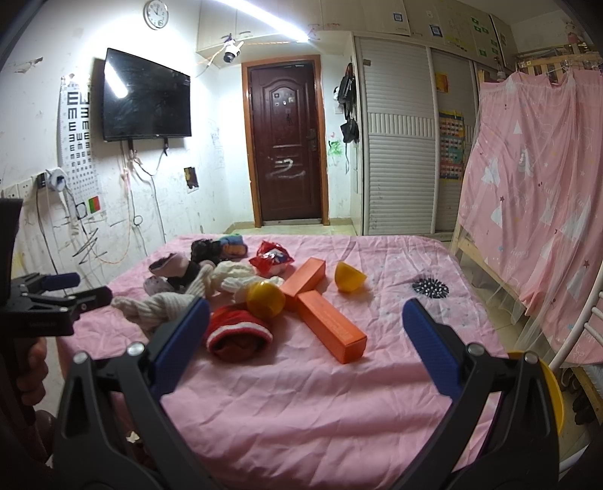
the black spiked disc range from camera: 0.27 metres.
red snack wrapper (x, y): column 272, row 260
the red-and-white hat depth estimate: 0.19 metres.
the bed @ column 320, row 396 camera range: 0.15 metres.
